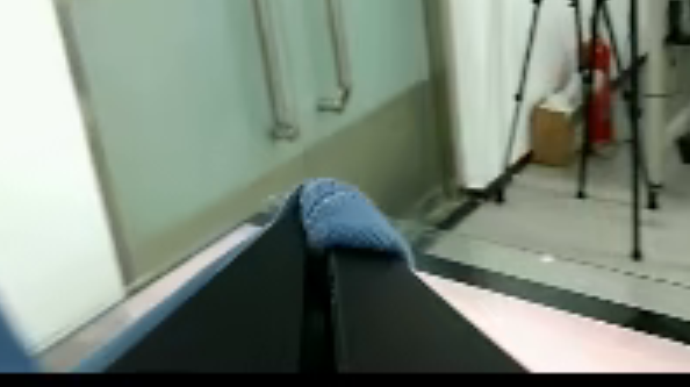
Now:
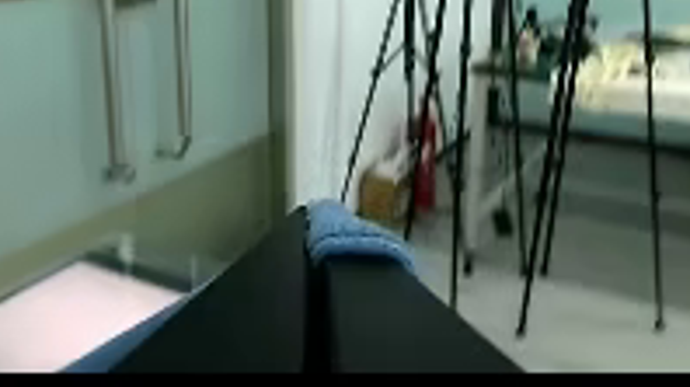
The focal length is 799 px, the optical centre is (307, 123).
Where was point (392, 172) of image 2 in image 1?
[563, 105]
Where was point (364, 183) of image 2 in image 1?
[533, 119]
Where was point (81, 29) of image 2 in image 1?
out of view
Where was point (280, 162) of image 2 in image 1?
[443, 104]
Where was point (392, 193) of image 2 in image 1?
[564, 128]
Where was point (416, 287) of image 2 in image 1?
on the gripper
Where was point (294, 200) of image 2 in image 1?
[461, 141]
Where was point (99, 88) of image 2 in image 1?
[255, 49]
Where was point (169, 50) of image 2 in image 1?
[319, 3]
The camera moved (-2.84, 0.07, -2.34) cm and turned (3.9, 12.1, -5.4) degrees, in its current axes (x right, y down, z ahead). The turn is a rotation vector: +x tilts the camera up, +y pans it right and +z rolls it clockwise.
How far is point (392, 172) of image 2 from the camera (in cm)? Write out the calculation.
In image 1: (563, 105)
Lens distortion: small
Without the rotation = (563, 105) rotated by (-3.9, -12.1, 5.4) degrees = (385, 175)
Parallax in x = 385 - 392 = -7 px, too small to triangulate
Depth ≈ 363.2 cm
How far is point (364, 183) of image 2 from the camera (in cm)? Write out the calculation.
In image 1: (533, 119)
Lens distortion: small
Without the rotation = (533, 119) rotated by (-3.9, -12.1, 5.4) degrees = (356, 186)
Parallax in x = 356 - 364 = -8 px, too small to triangulate
Depth ≈ 361.7 cm
